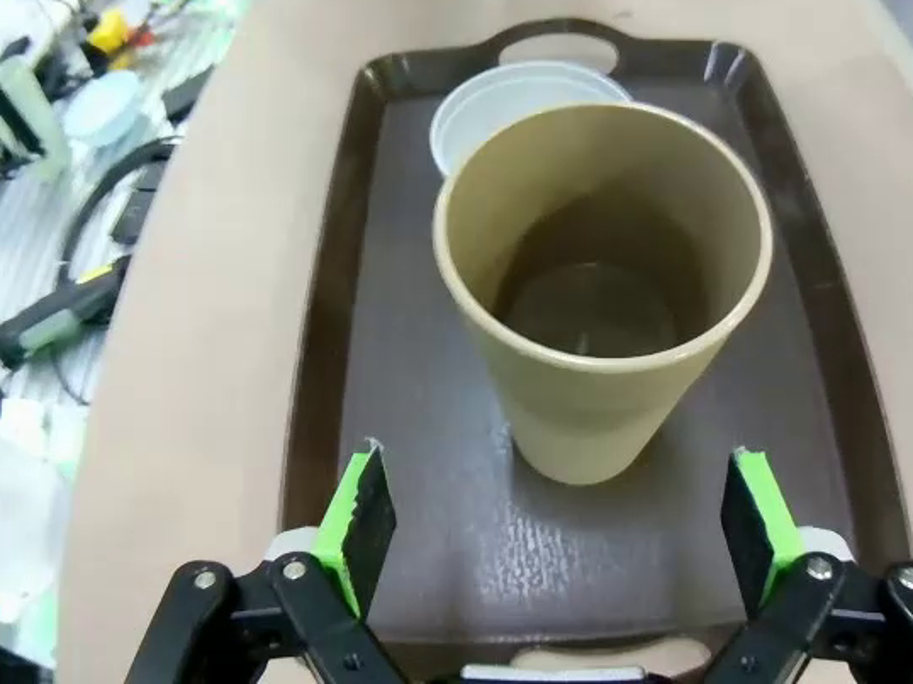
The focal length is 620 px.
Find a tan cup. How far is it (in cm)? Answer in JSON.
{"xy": [603, 229], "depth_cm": 22.8}
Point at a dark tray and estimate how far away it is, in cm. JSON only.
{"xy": [509, 557], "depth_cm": 26.0}
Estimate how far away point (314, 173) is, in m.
0.386
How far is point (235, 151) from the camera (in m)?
0.402
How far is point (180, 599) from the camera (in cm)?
7.8
